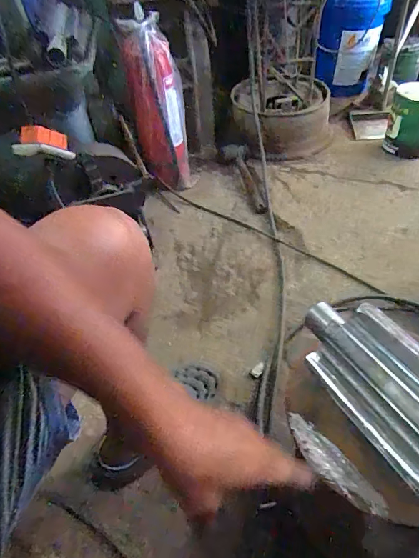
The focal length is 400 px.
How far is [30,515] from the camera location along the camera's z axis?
69.3 centimetres

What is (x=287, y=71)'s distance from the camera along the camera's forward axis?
5.297ft

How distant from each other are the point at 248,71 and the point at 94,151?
31.53 inches

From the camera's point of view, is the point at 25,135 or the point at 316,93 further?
the point at 316,93

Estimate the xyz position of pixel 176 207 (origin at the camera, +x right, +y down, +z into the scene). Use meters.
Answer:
(-0.109, -0.237, 1.330)

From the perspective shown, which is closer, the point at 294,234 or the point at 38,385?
the point at 38,385

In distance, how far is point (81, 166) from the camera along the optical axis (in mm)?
1136

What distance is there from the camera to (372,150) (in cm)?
152.0

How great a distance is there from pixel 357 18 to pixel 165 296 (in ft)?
5.43

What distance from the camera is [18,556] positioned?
660 mm

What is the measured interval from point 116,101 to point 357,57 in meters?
1.28

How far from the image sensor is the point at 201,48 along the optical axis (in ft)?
4.83

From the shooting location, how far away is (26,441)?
414mm

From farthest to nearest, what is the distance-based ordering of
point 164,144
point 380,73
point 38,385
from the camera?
point 380,73 → point 164,144 → point 38,385

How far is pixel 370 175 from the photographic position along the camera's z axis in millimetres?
1389

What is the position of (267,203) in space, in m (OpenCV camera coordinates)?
(0.188, -0.246, 1.310)

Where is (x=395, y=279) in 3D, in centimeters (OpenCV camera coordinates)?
(50.7, 0.1, 109.7)

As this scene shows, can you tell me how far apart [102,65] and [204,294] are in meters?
0.73

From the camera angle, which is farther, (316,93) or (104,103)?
(316,93)

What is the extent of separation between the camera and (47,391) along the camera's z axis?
0.42 metres

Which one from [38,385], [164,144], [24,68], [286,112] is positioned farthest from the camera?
[286,112]

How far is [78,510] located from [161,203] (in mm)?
902

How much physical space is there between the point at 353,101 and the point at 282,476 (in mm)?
1777
